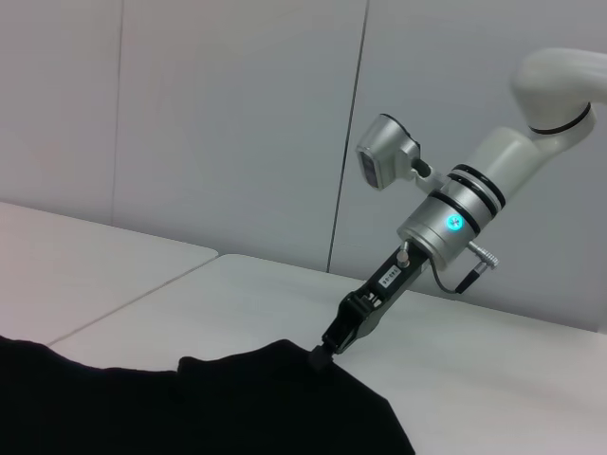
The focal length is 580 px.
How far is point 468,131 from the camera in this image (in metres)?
0.772

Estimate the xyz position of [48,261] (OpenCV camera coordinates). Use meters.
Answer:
(-0.320, 0.040, 0.753)

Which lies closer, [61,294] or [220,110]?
[61,294]

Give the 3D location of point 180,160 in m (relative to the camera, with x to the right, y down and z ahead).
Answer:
(-0.181, -0.109, 0.902)

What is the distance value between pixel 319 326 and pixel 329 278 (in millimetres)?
188

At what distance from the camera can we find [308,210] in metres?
0.862

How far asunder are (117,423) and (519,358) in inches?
17.40

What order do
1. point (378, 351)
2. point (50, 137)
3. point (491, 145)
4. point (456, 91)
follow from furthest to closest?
1. point (50, 137)
2. point (456, 91)
3. point (378, 351)
4. point (491, 145)

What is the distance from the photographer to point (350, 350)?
0.611 meters

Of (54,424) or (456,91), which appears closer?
(54,424)

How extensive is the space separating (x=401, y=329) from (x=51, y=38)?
2.283 feet

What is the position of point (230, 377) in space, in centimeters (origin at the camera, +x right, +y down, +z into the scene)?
(-5.6, 12.7, 49.7)

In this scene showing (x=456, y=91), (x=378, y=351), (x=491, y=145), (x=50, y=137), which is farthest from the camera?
(x=50, y=137)

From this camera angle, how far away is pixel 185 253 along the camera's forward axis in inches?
33.90

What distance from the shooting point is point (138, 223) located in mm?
947

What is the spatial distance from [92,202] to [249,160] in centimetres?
29.0

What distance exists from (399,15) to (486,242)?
1.069ft

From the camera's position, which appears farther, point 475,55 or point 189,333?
point 475,55

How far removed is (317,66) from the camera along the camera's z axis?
80.7 cm

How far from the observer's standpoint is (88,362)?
0.514 m

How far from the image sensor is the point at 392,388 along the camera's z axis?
1.786 feet

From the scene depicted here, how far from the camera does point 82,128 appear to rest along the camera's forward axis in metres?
0.935

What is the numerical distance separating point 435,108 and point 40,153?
64.0cm
